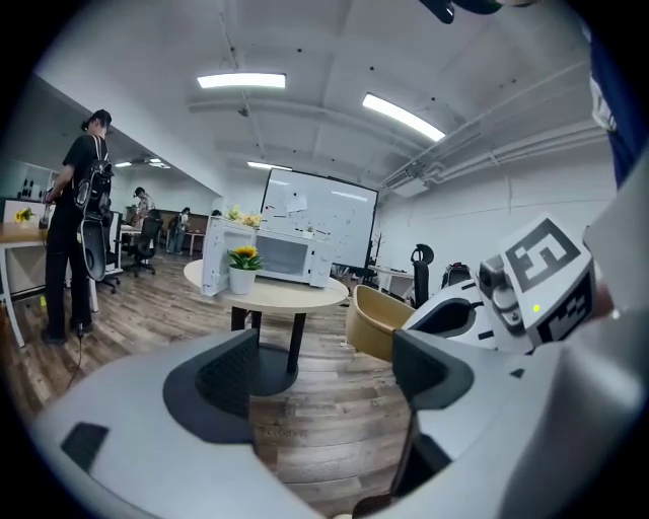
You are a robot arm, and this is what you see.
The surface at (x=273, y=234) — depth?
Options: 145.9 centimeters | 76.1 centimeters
76.1 centimeters
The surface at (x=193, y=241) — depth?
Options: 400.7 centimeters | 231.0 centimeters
400.7 centimeters
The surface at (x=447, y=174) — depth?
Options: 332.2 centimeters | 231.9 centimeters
231.9 centimeters
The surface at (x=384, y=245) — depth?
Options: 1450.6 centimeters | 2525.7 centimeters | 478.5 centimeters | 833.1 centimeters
478.5 centimeters
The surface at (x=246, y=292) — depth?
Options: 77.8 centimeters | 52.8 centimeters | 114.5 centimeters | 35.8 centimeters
52.8 centimeters
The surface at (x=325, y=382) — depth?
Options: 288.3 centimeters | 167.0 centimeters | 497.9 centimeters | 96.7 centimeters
96.7 centimeters
